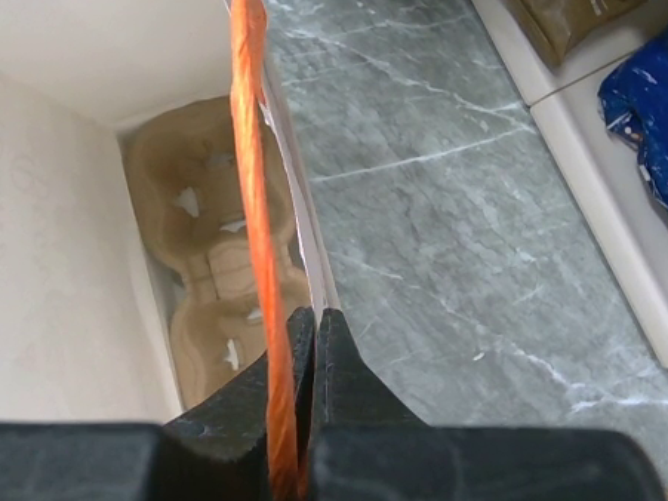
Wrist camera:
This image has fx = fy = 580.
How much distance separates the camera from pixel (40, 126)? [cm]
Answer:
About 30.5 cm.
Is pixel (448, 88) farther from the camera than pixel (120, 214)? Yes or no?
Answer:
Yes.
What's the depth of pixel (45, 181) in this frame? [cm]
Answer:
About 29.9 cm.
Give me the depth of pixel (526, 390). [cm]
Answer:
About 44.0 cm.
In this picture, how far from the camera is pixel (640, 267)? [cm]
Answer:
About 42.9 cm.
distance camera pixel (639, 387)
[cm]
Answer:
About 45.2 cm.
Please give distance of pixel (526, 390) from pixel (120, 214). [cm]
Answer:
About 31.6 cm.
